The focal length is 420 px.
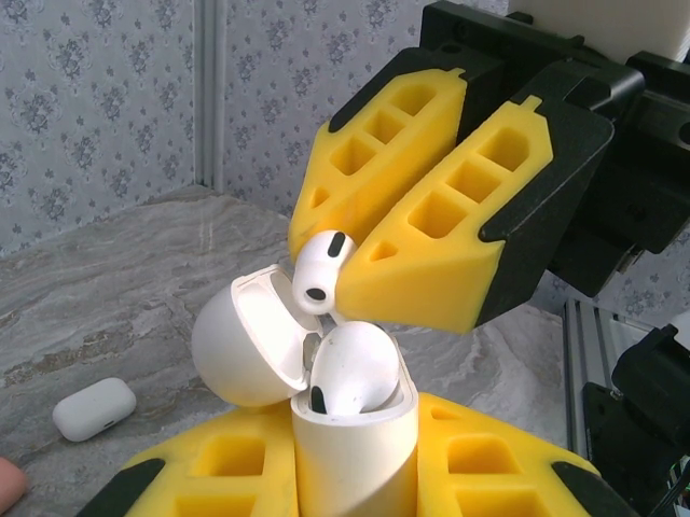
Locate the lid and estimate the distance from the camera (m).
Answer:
(246, 345), 0.068 m

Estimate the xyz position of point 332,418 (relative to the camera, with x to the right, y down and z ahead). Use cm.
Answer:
(-0.1, 2.3, 6.1)

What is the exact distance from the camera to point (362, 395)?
6.6 centimetres

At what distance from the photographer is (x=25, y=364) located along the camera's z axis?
1.330 feet

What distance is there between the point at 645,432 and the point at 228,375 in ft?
1.405

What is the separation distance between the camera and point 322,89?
748 mm

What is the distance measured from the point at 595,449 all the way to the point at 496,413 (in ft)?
0.315

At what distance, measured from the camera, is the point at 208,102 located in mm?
821

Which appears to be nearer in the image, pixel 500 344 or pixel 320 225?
pixel 320 225

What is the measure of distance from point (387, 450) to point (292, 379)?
1.9 cm

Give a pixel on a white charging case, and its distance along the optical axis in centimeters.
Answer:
[353,446], 5.9 centimeters

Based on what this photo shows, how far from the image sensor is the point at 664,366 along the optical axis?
13.18 inches

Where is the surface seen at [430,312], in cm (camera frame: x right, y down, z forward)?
(2.1, 1.3, 10.1)

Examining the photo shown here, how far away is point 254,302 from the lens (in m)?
0.078

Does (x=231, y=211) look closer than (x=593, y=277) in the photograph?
No

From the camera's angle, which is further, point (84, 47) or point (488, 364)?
point (84, 47)

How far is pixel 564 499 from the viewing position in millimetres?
55

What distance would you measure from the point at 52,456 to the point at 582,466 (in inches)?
15.98

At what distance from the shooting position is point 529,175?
9.1 centimetres
